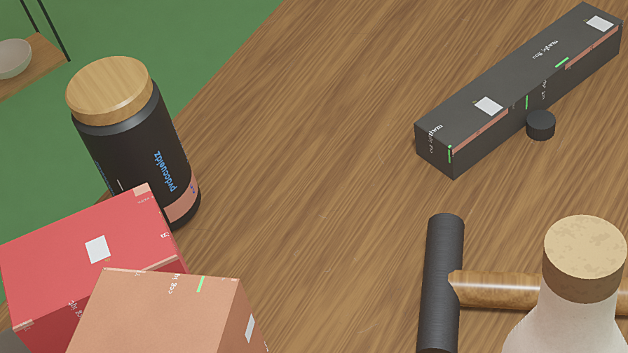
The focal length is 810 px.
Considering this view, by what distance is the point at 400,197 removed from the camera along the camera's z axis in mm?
635

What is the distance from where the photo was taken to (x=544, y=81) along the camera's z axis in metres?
0.644

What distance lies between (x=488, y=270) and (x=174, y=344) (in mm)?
310

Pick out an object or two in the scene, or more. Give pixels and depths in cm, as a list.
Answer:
- cap (540,125): 64.3 cm
- jar (132,135): 56.2 cm
- box (516,89): 64.0 cm

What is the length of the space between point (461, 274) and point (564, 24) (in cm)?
26.0

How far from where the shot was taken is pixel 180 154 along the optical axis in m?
0.614

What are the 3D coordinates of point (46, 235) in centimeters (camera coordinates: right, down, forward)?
(-14.4, 3.2, 43.4)

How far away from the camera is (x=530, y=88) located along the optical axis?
638 millimetres

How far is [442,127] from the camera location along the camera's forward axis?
2.051 ft

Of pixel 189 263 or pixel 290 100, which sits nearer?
pixel 189 263

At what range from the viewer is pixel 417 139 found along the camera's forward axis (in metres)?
0.645

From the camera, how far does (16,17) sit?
2.611 meters

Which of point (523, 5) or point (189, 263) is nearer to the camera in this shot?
point (189, 263)

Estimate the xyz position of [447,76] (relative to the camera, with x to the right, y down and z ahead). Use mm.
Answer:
(119, -89, 717)

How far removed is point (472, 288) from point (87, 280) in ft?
0.849

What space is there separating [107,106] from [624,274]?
14.66 inches

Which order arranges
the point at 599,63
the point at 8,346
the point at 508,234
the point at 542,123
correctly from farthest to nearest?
the point at 599,63, the point at 542,123, the point at 508,234, the point at 8,346

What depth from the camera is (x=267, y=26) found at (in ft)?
2.645
